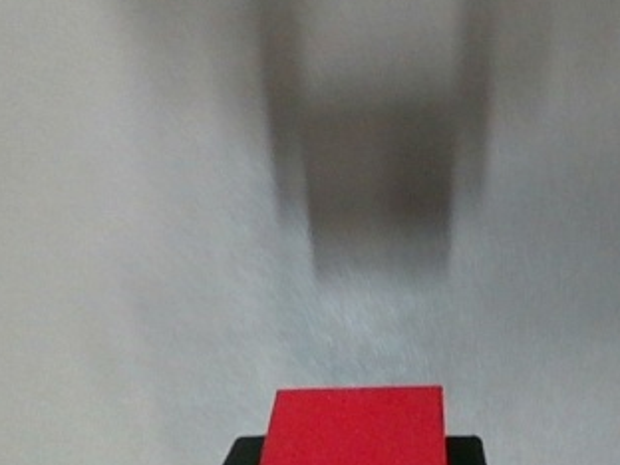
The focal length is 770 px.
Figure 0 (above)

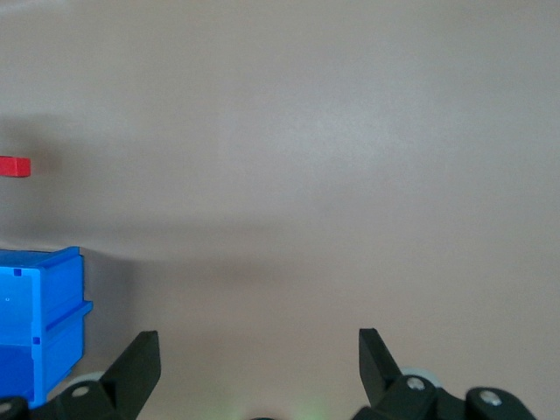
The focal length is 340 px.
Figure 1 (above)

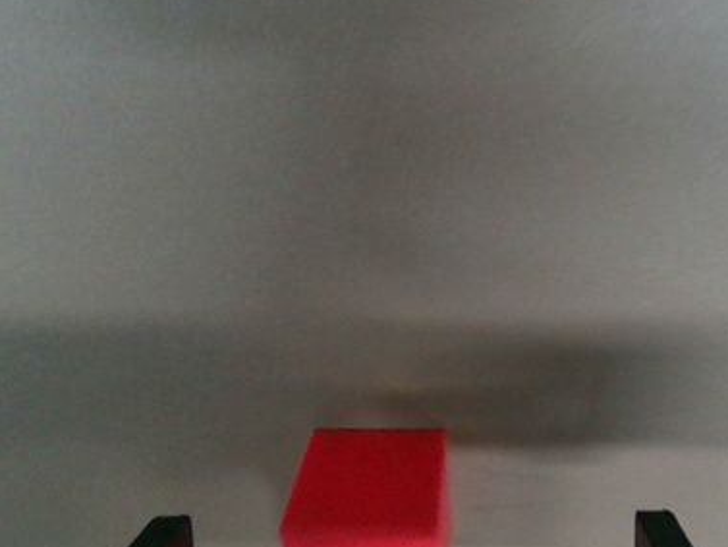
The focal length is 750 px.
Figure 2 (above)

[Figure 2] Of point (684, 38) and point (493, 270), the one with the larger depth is point (493, 270).
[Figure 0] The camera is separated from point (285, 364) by 0.23 metres.
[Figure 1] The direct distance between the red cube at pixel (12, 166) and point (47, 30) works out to 0.27 metres.
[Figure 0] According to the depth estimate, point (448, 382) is 0.23 metres from the camera.
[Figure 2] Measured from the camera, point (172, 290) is 0.19 metres away.
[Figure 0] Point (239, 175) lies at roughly 0.20 metres from the camera.
